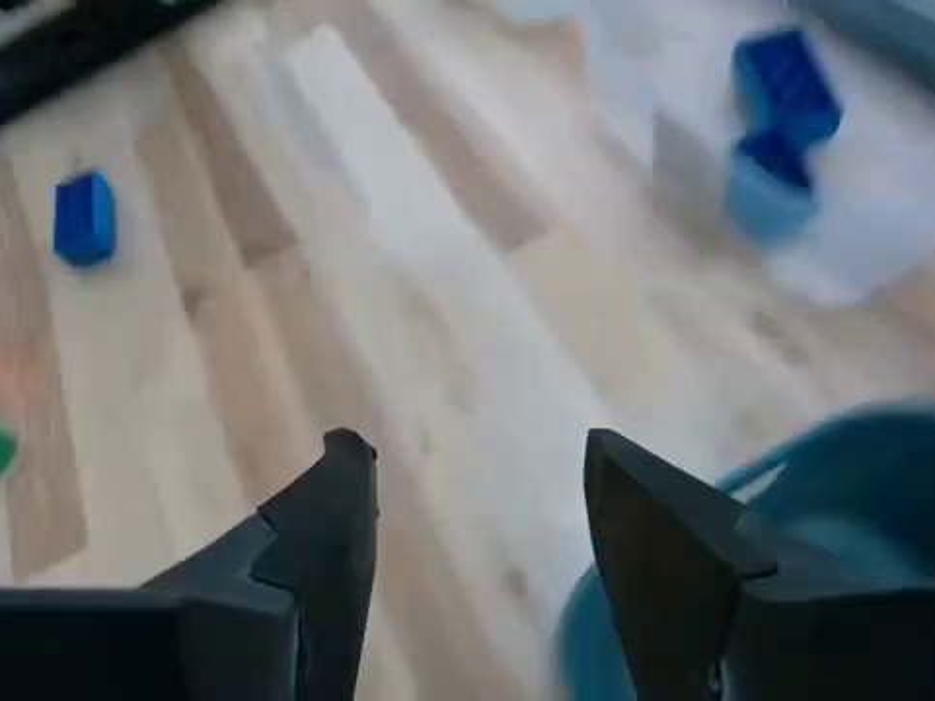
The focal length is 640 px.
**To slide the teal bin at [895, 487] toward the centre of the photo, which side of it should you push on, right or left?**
Right.

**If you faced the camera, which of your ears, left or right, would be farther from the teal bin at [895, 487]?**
Right.

